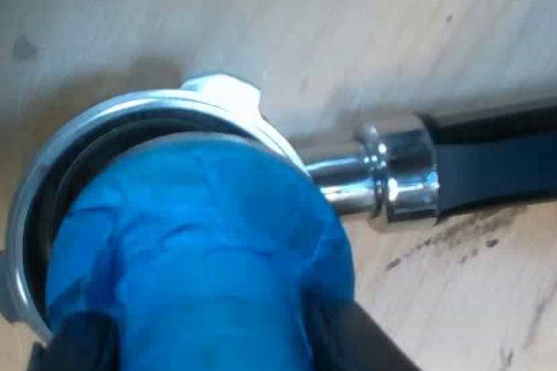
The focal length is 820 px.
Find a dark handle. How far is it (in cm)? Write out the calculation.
Pixel: (538, 150)
Opposite edges: (514, 106), (527, 201)
Size in pixels = sqrt((527 - 514)^2 + (201 - 106)^2) = 96 px
Real size: about 2.1 cm
Distance from the camera = focal length * real size / size in pixels = 820 * 2.1 / 96 = 17.9 cm
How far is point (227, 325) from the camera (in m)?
0.10
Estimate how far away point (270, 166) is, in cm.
12.7
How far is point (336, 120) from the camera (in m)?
0.20
